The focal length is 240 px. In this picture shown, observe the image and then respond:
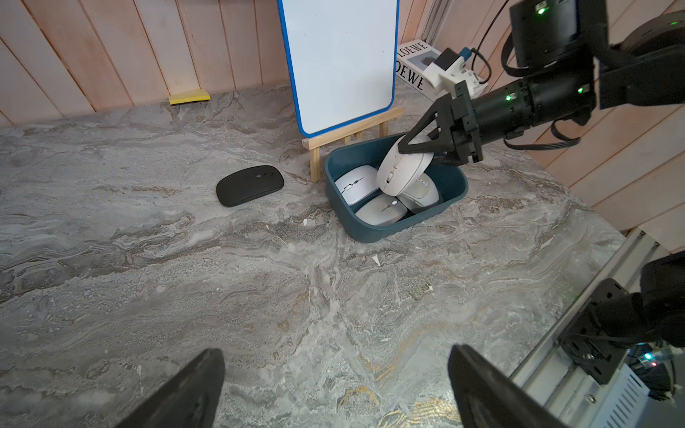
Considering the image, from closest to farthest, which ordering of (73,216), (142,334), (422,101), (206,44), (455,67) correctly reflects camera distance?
1. (142,334)
2. (455,67)
3. (73,216)
4. (206,44)
5. (422,101)

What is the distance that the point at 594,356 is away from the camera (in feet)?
1.119

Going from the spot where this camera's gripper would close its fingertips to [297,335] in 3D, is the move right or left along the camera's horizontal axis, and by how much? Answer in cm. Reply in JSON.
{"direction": "left", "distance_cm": 5.1}

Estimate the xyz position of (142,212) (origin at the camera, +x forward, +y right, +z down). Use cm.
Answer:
(36.3, -29.4, -0.8)

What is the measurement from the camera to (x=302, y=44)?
1.027ft

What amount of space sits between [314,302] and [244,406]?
5.12 inches

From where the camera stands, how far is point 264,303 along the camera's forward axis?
0.323 metres

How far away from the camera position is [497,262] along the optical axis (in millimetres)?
413

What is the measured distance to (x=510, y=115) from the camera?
0.270 m

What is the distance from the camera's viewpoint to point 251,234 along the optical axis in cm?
37.0

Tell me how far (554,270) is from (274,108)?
0.621m

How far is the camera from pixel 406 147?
13.26 inches

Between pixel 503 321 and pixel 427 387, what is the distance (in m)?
0.159

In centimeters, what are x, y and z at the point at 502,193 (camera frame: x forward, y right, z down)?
(50.6, 35.0, -4.8)

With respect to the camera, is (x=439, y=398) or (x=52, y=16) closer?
(x=439, y=398)

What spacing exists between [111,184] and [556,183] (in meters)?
0.881

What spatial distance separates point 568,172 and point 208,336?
30.74 inches

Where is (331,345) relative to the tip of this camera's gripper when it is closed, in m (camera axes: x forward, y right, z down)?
(0.214, -0.006, 0.103)

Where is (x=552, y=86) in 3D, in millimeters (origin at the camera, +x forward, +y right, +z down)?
(249, 225, -128)

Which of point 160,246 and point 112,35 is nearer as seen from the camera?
point 160,246

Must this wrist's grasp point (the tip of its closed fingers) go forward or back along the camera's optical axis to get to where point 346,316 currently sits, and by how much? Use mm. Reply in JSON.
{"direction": "forward", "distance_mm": 234}

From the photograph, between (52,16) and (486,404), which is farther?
(52,16)

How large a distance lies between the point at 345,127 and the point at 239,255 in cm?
25.2

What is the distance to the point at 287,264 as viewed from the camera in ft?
1.165

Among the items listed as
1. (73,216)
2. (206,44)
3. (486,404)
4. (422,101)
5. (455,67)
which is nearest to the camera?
(486,404)

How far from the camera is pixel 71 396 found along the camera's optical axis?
0.248 m

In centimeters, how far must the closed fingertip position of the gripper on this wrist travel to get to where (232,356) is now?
25.2
